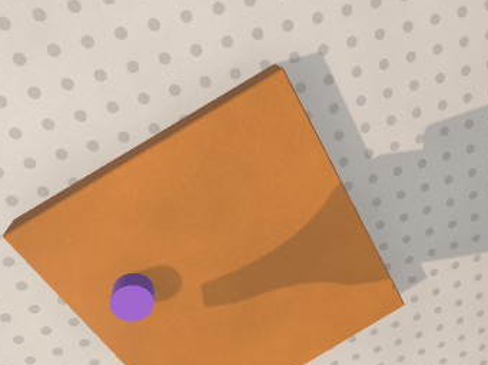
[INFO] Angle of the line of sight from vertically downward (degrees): 21°
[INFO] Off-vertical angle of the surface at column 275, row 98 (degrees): 90°
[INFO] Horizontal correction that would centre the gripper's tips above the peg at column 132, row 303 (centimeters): 4 cm
